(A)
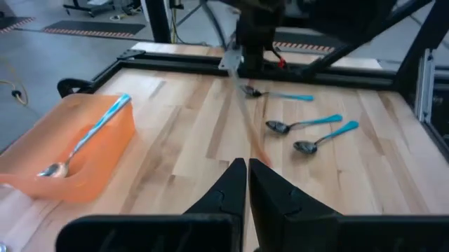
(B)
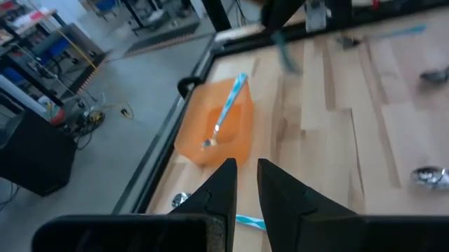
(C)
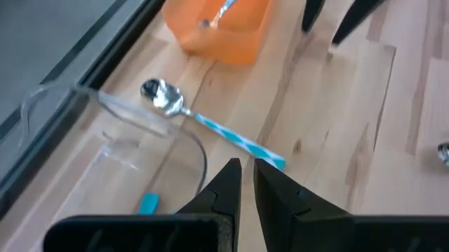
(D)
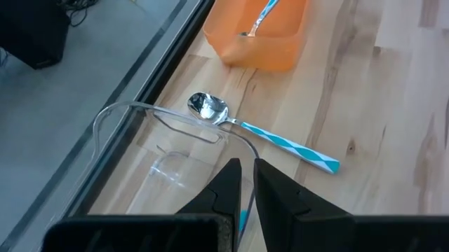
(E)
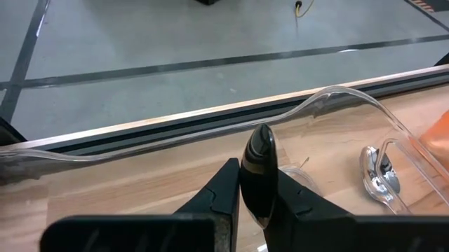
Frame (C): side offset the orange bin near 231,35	Left 5 millimeters
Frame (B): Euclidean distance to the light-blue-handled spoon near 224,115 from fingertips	352 millimeters
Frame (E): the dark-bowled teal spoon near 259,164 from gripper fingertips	27 millimeters
